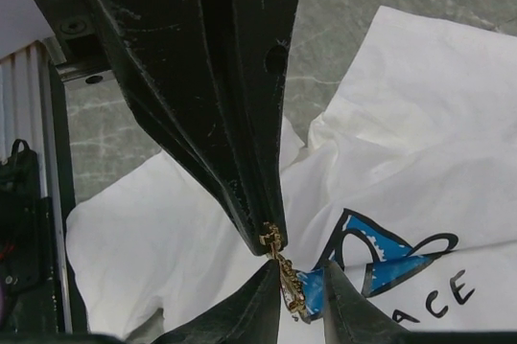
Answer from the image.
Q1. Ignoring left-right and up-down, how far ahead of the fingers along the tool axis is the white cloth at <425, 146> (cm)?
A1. About 21.2 cm along the axis.

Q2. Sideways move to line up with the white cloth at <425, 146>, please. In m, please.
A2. Maybe 0.112 m to the right.

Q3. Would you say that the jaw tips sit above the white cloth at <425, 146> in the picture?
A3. No.

